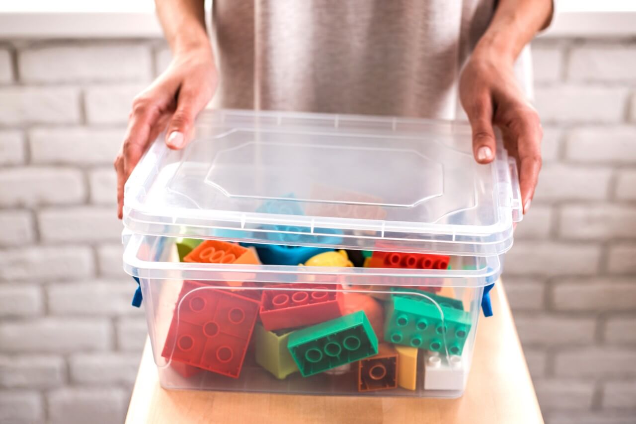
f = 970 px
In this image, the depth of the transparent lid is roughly 0.77 m.
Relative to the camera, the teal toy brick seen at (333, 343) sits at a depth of 0.70 m.
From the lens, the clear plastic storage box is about 0.75 m away.
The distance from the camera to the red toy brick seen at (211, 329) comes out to 0.71 m.
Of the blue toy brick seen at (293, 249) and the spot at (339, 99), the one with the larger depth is the spot at (339, 99).
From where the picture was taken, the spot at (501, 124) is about 0.85 m away.
